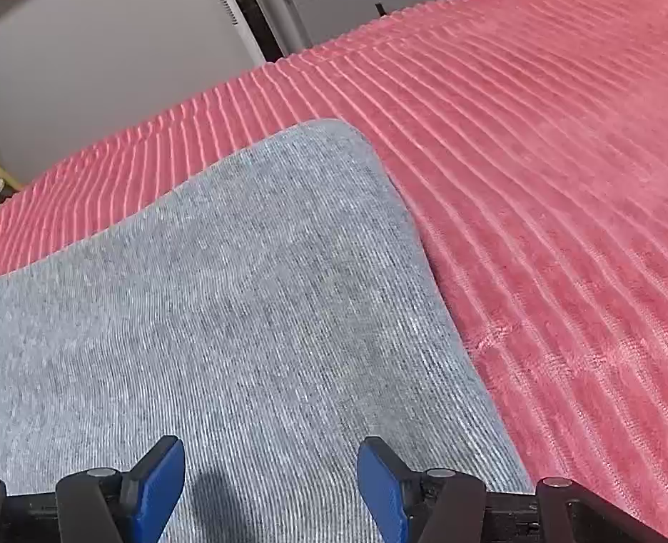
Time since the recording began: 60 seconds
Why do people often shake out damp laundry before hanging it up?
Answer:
To reduce wrinkles and help drying
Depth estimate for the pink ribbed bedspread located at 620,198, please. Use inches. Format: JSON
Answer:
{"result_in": 8.7}
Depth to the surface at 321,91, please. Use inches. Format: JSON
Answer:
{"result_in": 16.9}
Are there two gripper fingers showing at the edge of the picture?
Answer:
Yes, there are two.
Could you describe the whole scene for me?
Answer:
A grey, finely ribbed piece of fabric with a rounded corner lies on a pink, ridged plush cover. Two black gripper fingers with blue pads reach in from the bottom edge. A plain pale surface and some darker items are partly visible behind the cover.
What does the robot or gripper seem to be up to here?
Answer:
It seems to be getting ready to handle the piece of cloth in front of it, perhaps to fold or move it.
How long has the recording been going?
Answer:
The recording has been going for 60 seconds.
